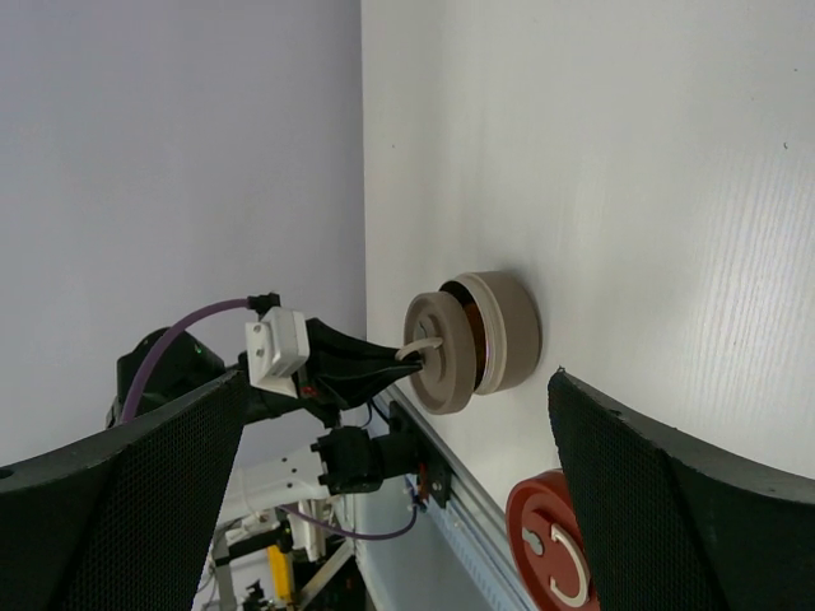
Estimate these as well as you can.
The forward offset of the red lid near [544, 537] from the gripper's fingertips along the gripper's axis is 2.6 cm.
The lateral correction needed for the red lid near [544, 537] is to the right.
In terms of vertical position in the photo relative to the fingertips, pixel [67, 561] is further down.
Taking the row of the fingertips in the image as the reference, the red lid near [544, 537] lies below it.
